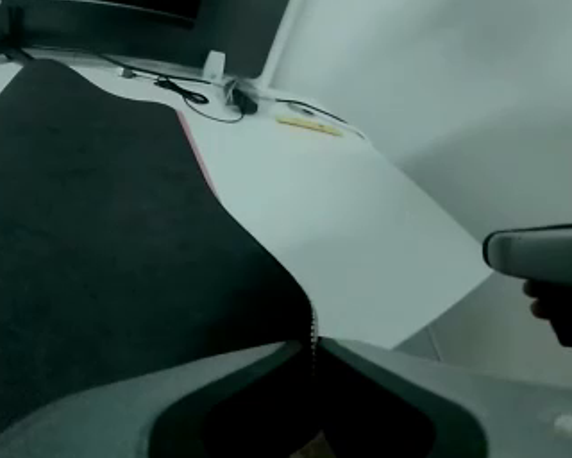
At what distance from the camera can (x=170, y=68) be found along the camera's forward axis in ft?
1.539

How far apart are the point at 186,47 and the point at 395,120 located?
49.6cm

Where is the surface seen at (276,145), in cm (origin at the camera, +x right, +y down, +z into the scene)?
(-1.6, -12.2, 38.4)

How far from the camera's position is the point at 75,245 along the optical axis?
159 mm

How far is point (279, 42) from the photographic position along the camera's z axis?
0.544 meters

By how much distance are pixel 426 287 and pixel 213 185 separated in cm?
24.5

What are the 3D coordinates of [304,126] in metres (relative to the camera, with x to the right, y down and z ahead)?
(0.033, -0.195, 0.487)

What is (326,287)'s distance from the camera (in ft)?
0.719

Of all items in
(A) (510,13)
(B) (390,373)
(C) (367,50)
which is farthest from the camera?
(C) (367,50)

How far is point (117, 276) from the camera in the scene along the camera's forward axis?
158mm

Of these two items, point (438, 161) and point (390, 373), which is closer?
point (390, 373)

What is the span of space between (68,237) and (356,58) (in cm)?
76.3

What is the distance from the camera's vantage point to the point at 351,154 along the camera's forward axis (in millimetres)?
474

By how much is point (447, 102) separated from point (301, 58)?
43.4cm

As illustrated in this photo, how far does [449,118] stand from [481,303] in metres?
0.402

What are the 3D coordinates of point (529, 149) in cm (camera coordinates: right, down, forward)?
(44.9, -14.2, 37.2)

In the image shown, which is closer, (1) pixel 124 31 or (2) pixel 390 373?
(2) pixel 390 373

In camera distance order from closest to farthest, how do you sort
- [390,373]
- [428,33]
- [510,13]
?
[390,373] < [510,13] < [428,33]

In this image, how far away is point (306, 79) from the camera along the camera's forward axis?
0.749 m

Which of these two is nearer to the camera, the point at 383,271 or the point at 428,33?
the point at 383,271

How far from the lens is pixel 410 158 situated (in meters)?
0.581

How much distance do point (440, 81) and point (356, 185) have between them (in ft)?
1.189

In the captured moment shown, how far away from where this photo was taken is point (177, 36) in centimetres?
43.1
